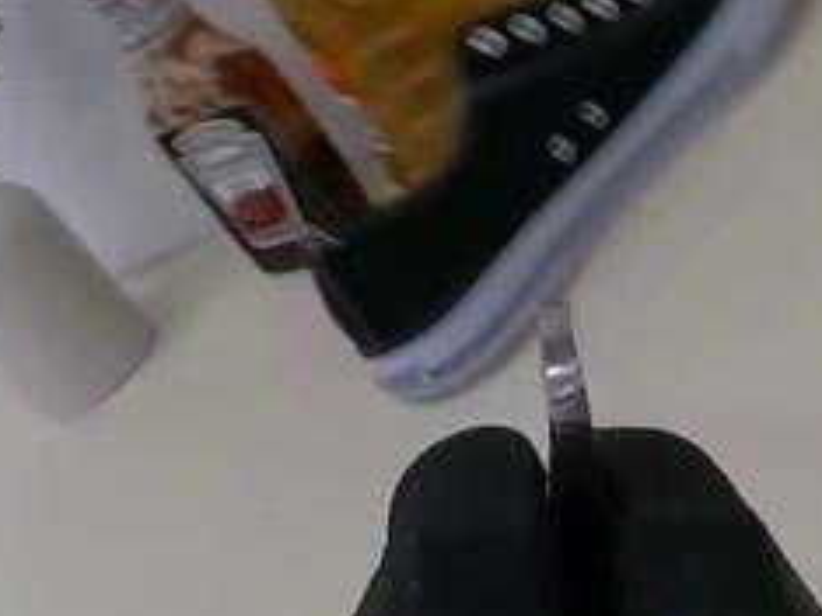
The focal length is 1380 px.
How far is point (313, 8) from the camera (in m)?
0.62
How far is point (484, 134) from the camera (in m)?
0.53
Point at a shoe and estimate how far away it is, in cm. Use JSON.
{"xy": [589, 78], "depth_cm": 54.2}
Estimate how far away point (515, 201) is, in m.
0.52
